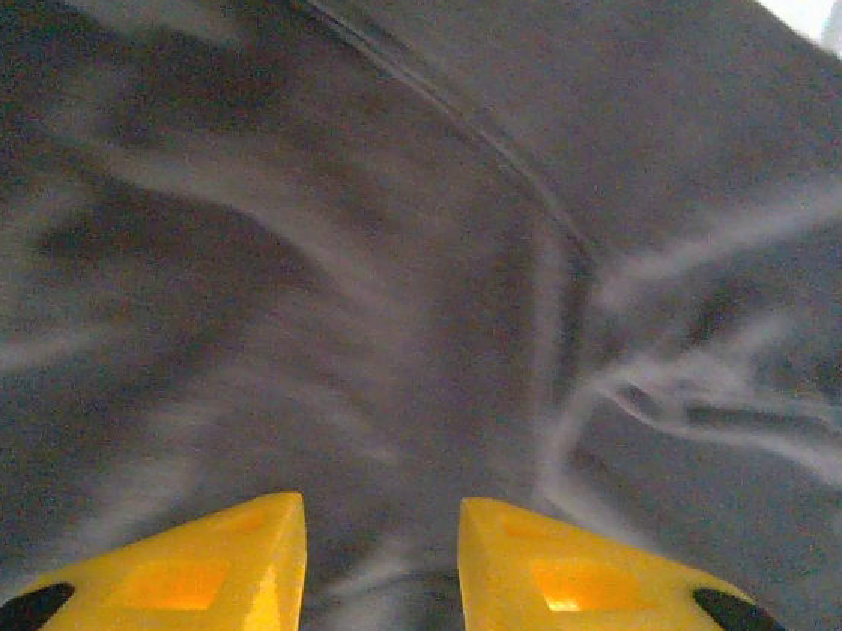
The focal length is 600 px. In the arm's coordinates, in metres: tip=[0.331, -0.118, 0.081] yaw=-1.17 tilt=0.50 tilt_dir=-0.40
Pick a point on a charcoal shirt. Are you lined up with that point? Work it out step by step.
Charcoal shirt: pixel (345, 244)
Going straight down, the gripper lands at: (281, 403)
Error right in the image: about 0.018 m
Error up in the image: about 0.043 m
Image right, in the arm's axes = (cos(yaw), sin(yaw)) = (cos(-1.17), sin(-1.17)) = (0.390, -0.921)
Image up, in the arm's axes = (-sin(yaw), cos(yaw)) = (0.921, 0.390)
Move = error right * image right + error up * image up = 0.018 * (0.390, -0.921) + 0.043 * (0.921, 0.390) = (0.047, 0.000) m
Goal = tip + move = (0.331, -0.118) + (0.047, 0.000) = (0.378, -0.118) m
Length of the move = sqrt(0.047^2 + 0.000^2) = 0.047 m
Lined up (within 0.02 m)? 0.047 >= 0.02, so no
